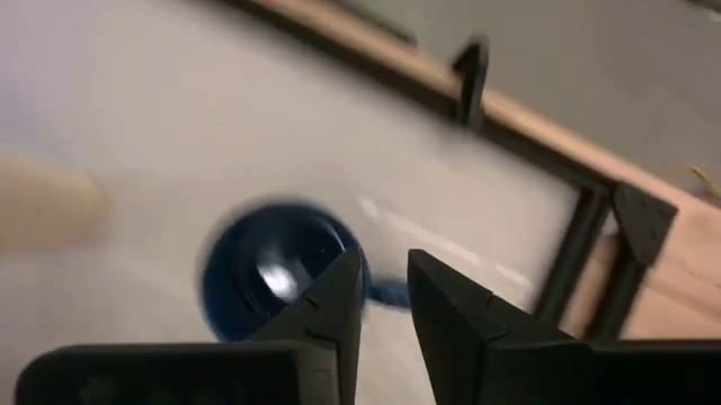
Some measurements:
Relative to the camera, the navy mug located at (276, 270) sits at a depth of 261 millimeters.
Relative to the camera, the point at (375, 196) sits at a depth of 317 millimeters.
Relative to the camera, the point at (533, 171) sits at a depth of 335 millimeters.
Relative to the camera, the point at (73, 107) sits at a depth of 291 millimeters.
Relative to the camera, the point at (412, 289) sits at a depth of 98 millimeters.
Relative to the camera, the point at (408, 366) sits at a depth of 316 millimeters.
